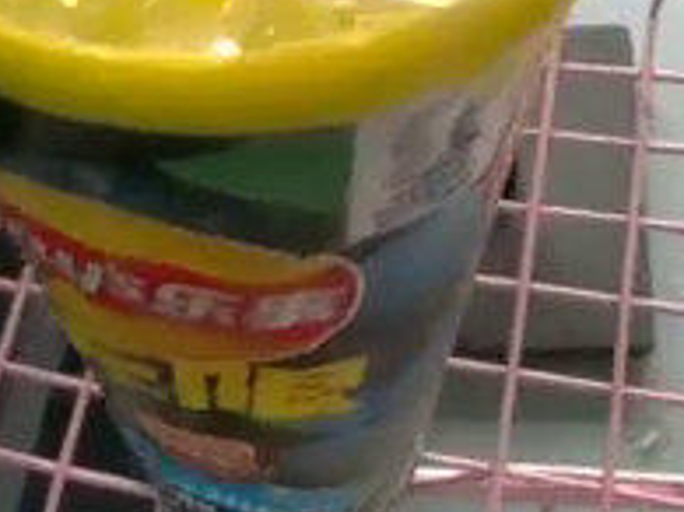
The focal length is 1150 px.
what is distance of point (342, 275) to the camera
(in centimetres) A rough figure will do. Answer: 11 centimetres.
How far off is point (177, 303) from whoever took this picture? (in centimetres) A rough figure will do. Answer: 12 centimetres.
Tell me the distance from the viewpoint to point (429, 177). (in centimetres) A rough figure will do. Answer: 10 centimetres.
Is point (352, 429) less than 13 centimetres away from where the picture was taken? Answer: No.
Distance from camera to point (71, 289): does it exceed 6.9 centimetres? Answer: Yes.
